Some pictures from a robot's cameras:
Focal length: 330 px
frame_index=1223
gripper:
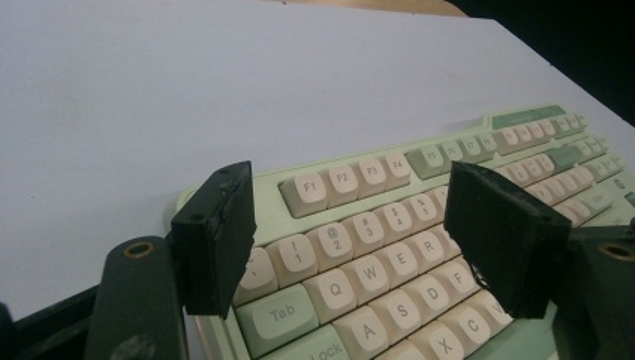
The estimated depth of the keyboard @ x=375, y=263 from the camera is 0.142 m.
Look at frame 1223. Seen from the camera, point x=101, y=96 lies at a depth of 0.195 m.
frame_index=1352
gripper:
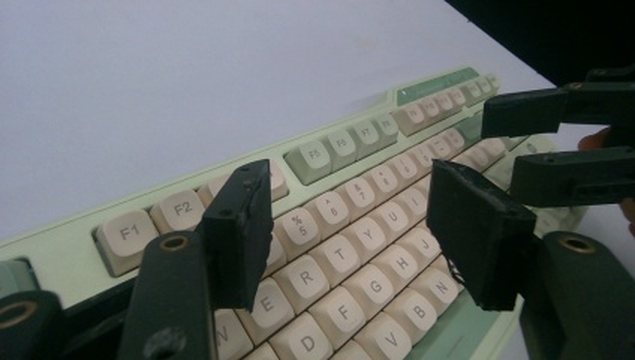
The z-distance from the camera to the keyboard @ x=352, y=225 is 0.150 m.
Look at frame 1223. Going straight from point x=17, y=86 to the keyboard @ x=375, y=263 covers 0.218 m.
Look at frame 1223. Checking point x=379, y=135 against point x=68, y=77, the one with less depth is point x=68, y=77.
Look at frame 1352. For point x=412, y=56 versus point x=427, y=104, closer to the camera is point x=427, y=104.
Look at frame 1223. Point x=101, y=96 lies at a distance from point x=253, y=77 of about 0.104 m.
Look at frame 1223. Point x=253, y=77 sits 0.253 m from the camera.
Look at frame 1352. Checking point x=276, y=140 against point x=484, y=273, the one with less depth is point x=484, y=273.
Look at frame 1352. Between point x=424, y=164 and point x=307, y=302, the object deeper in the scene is point x=424, y=164.
